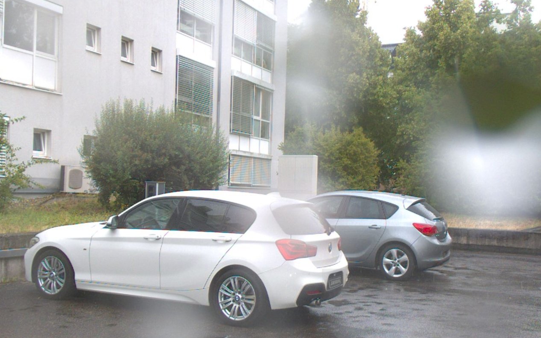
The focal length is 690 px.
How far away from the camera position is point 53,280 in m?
8.79

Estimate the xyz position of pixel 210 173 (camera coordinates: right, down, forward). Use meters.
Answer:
(-1.41, 0.12, 16.34)

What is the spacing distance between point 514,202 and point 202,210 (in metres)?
19.3

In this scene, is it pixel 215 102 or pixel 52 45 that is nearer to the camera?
pixel 52 45

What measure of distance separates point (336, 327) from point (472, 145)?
1844 cm

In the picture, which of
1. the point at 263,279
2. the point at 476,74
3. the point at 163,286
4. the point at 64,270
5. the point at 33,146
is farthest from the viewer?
the point at 476,74

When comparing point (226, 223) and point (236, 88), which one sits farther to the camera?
point (236, 88)

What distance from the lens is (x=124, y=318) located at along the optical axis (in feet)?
25.8

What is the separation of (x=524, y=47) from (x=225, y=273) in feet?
65.1

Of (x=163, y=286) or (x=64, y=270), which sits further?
(x=64, y=270)

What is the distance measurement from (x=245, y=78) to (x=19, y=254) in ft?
66.8

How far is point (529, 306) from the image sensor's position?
9.76 metres

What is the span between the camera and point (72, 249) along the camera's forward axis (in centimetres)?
863

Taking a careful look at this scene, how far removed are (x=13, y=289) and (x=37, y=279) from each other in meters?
0.68

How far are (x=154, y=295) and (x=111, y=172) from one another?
7429 mm

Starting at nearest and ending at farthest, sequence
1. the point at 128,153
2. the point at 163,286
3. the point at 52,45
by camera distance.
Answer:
the point at 163,286
the point at 128,153
the point at 52,45

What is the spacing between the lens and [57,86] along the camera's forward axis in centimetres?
1910

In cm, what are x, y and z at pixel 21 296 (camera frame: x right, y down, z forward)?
(-322, 157, 891)

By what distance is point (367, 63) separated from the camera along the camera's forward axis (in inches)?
1671

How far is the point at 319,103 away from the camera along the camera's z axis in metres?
40.6

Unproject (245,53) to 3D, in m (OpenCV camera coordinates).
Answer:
(-1.11, -4.84, 30.66)

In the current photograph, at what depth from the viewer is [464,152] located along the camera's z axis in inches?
1002

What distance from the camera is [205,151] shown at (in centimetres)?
1636
